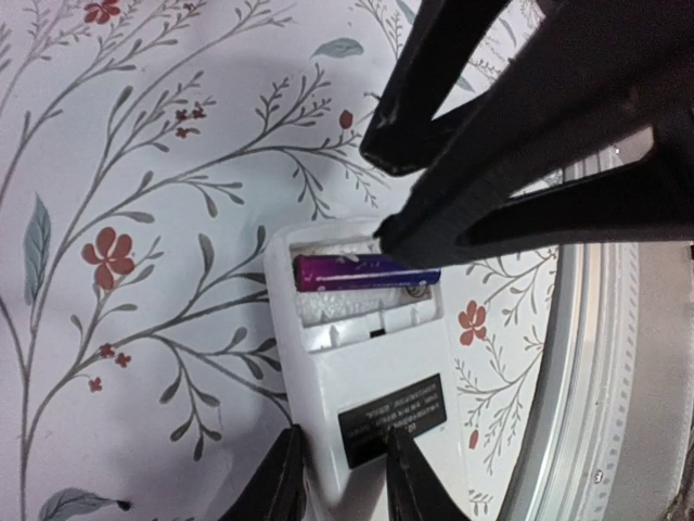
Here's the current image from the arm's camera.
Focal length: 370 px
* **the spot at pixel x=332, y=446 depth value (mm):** 86
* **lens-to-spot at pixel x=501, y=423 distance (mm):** 143
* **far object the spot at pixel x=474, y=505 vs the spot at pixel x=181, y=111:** spot at pixel x=474, y=505
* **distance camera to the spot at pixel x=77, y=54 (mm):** 85
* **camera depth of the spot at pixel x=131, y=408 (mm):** 80
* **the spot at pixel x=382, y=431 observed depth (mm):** 94
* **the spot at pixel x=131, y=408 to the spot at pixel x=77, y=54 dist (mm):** 108
